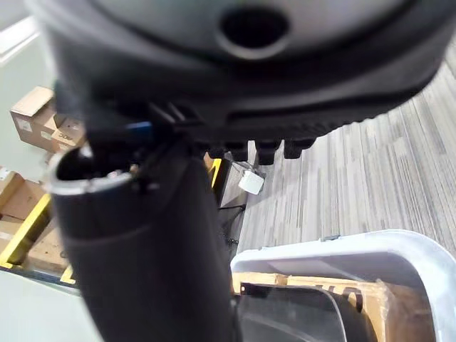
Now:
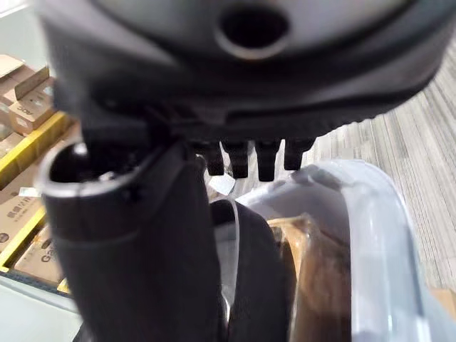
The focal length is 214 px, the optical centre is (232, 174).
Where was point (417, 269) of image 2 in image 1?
out of view
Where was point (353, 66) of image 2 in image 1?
on the gripper
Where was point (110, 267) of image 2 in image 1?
on the gripper
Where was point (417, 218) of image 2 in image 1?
out of view
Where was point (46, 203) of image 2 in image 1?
on the gripper
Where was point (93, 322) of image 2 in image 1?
on the gripper
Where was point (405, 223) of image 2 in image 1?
out of view
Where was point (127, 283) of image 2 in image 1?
on the gripper
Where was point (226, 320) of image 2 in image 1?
out of view
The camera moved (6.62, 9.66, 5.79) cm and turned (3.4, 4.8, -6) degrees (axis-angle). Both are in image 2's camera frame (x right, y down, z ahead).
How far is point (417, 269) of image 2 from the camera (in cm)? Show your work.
In image 1: out of view, so can't triangulate
Estimated depth: about 10.0 cm
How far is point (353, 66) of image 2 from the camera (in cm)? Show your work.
In image 1: it moves with the camera, so can't triangulate
Estimated depth: about 4.9 cm
